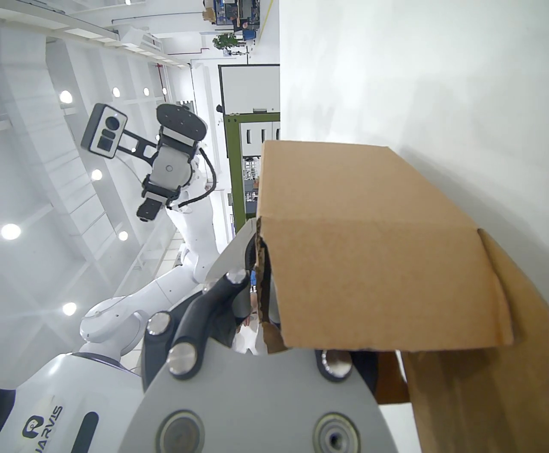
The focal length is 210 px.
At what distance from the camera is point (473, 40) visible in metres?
0.074

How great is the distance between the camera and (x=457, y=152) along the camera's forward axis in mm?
89

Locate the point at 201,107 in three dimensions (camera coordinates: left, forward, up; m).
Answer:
(2.009, 5.679, 2.971)

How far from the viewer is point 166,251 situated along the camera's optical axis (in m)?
5.825

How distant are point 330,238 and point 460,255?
44 mm

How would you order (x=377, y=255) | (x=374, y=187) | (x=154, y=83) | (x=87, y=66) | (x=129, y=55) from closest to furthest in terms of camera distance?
(x=377, y=255)
(x=374, y=187)
(x=87, y=66)
(x=129, y=55)
(x=154, y=83)

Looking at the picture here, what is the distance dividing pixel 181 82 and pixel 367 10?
23.199 feet

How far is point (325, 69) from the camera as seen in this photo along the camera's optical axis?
0.748ft

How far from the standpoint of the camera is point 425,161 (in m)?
0.109

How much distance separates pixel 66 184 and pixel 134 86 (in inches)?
113.31

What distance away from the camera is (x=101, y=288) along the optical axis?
4.092m

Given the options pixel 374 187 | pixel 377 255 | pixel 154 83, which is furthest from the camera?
pixel 154 83

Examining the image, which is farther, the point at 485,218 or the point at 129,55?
the point at 129,55

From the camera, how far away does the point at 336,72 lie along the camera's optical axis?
0.666 feet

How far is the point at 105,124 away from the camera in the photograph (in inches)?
9.85

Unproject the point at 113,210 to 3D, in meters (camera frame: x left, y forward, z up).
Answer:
(3.647, 4.515, 0.057)

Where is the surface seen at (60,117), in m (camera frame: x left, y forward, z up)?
(3.970, 3.474, 1.774)

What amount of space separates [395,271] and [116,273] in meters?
5.735

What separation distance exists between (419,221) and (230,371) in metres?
0.077

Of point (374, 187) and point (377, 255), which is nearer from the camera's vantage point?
point (377, 255)

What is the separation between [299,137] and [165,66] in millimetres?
7256

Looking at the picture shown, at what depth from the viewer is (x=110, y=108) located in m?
0.249

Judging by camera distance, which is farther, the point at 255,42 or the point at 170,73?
the point at 170,73
